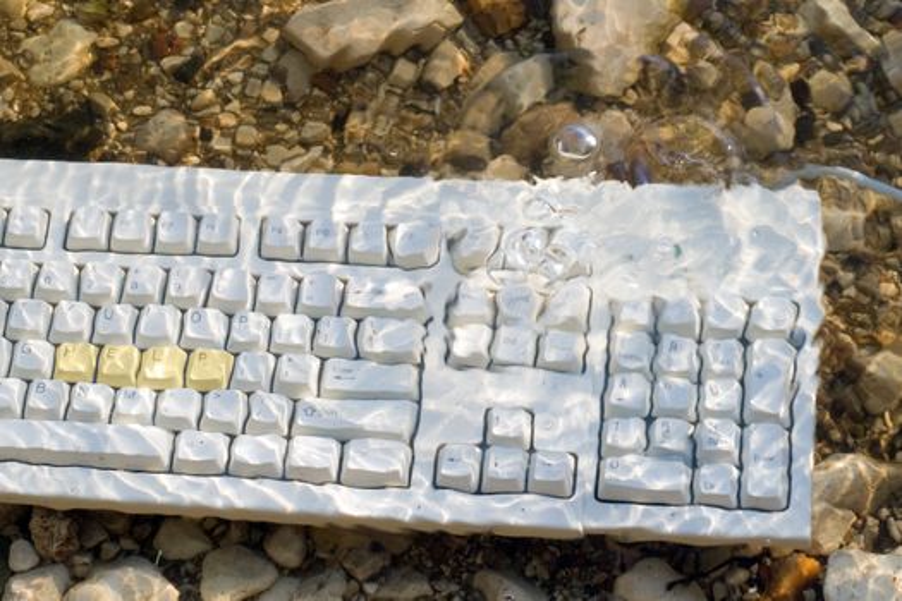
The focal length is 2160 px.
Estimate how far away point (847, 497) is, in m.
0.941
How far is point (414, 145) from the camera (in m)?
1.040
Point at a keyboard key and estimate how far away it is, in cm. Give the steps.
Pixel: (354, 419)
Endpoints: (292, 419), (416, 421)
Span in pixels = sqrt((416 - 292)**2 + (421 - 419)**2) = 124 px
Physical span ~ 5.1 cm
Distance = focal length * physical span / span in pixels = 2160 * 5.1 / 124 = 88.8 cm
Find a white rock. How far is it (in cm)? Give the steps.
Pixel: (59, 54)
Endpoints: (28, 78), (90, 31)
Span in pixels = sqrt((90 - 28)**2 + (78 - 31)**2) = 78 px
Physical span ~ 3.8 cm
Distance = focal length * physical span / span in pixels = 2160 * 3.8 / 78 = 105.2 cm
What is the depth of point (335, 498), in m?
0.890
